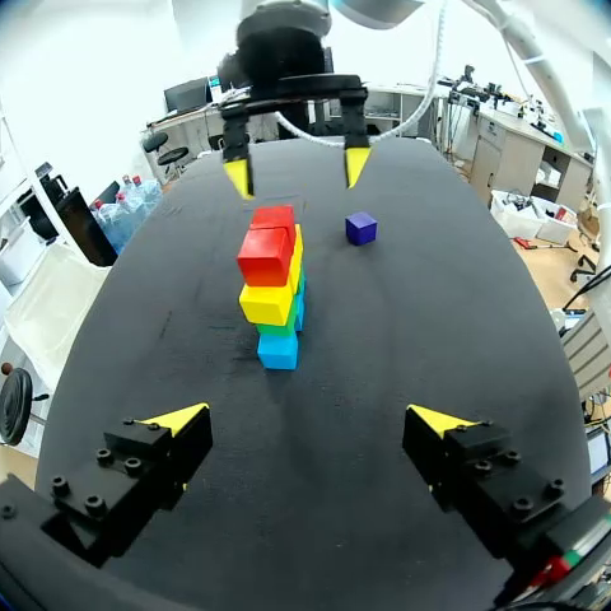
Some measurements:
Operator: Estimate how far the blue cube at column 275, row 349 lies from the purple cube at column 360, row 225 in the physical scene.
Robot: 19.4 cm
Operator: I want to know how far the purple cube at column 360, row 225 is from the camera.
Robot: 32.3 cm
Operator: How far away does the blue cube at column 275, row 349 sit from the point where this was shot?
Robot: 23.0 cm
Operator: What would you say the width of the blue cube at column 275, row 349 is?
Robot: 3.5 cm
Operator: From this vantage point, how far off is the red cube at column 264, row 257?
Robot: 17.3 cm
